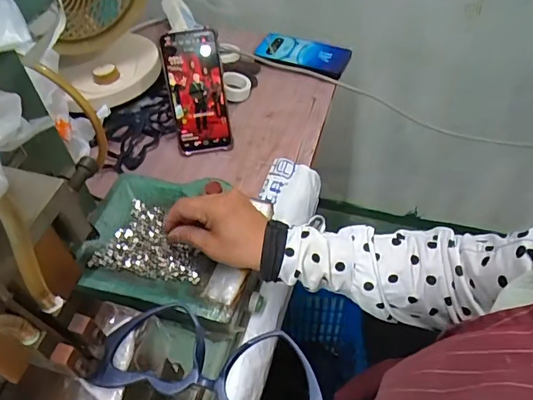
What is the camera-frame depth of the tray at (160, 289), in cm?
48.7
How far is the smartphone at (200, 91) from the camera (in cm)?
61.7
